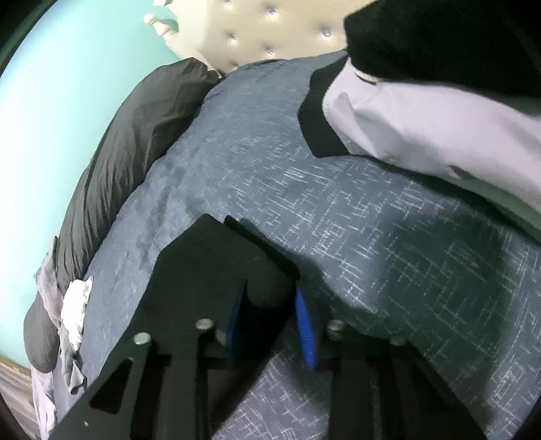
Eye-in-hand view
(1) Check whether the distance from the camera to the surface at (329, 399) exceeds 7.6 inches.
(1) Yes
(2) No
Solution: (2)
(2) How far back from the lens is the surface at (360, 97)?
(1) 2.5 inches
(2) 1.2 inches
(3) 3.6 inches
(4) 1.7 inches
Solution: (3)
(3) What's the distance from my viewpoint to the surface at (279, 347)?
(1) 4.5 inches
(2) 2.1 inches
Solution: (1)
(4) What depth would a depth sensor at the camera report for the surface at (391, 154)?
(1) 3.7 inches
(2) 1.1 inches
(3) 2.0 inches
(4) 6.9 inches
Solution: (1)
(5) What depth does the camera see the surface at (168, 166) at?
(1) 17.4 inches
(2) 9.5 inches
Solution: (1)
